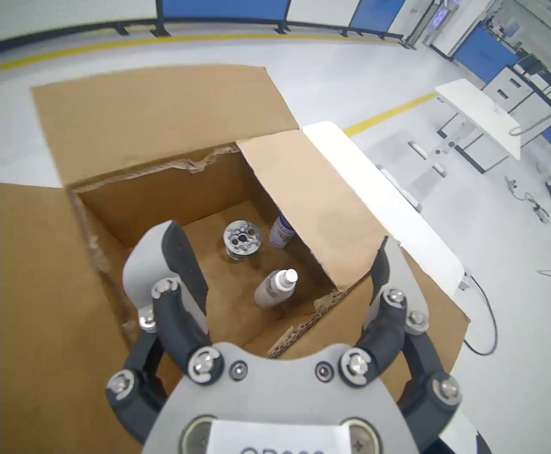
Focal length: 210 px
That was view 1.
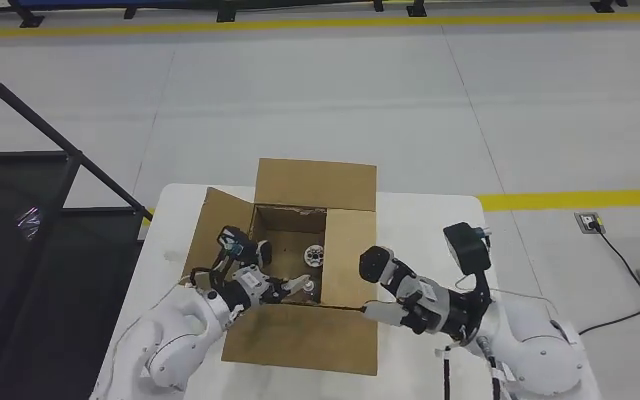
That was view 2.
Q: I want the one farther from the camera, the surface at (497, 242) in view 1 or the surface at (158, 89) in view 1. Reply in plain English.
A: It's the surface at (497, 242) in view 1.
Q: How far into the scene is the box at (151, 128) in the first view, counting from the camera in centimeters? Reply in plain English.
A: Approximately 22.9 cm.
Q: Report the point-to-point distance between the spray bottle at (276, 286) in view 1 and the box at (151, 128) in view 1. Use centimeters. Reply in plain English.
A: ~23.5 cm
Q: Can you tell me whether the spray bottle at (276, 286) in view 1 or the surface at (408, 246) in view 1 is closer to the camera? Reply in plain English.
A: The nearer one is the spray bottle at (276, 286) in view 1.
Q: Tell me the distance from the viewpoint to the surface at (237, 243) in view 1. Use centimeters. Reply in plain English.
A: Close to 31.6 cm.
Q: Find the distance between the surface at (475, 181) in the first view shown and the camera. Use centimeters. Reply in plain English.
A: Looks like 201.7 cm.
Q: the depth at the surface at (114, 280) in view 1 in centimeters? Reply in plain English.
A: 18.2 cm from the camera.
